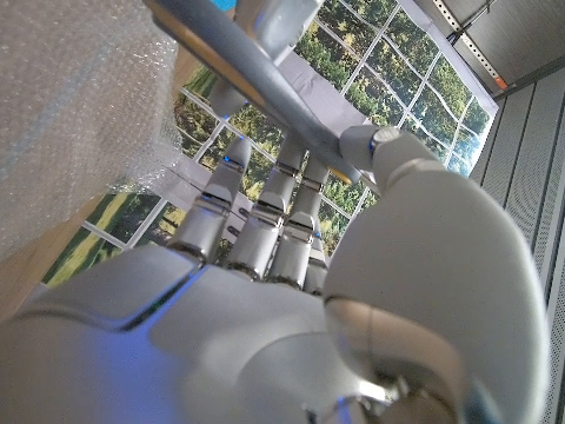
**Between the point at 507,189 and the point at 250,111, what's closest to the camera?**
the point at 250,111

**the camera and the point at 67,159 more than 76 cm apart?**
no

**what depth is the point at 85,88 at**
approximately 36.0 cm

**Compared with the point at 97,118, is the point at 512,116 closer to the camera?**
no

